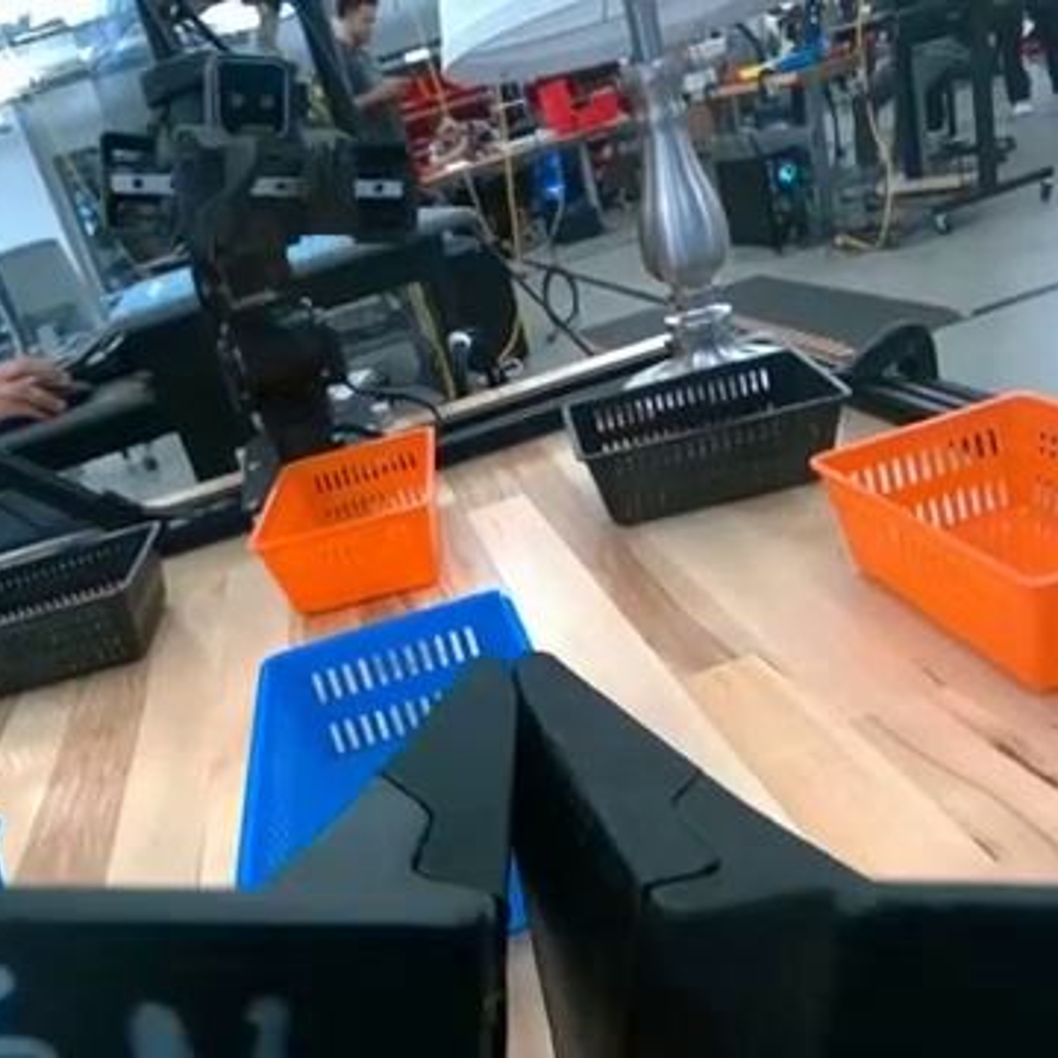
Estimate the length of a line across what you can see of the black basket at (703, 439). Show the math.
Actual size ≈ 14.3 cm
Opposite edges: (590, 465), (841, 404)
Apparent size = √((841 − 590)² + (465 − 404)²) = 258 px
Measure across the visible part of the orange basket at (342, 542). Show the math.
Actual size ≈ 10.9 cm
Opposite edges: (251, 549), (434, 504)
Apparent size = √((434 − 251)² + (549 − 504)²) = 188 px
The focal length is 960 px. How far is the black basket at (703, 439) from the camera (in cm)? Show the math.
Distance from the camera = focal length × actual size / apparent size = 960 × 14.3 / 258 = 53.2 cm
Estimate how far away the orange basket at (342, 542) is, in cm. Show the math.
Distance from the camera = focal length × actual size / apparent size = 960 × 10.9 / 188 = 55.7 cm
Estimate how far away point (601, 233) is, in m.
4.706
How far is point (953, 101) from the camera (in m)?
4.197
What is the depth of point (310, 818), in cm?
39.2
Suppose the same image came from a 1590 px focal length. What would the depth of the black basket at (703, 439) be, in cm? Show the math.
Distance from the camera = focal length × actual size / apparent size = 1590 × 14.3 / 258 = 88.1 cm
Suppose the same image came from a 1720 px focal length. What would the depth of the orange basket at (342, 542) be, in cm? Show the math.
Distance from the camera = focal length × actual size / apparent size = 1720 × 10.9 / 188 = 99.7 cm
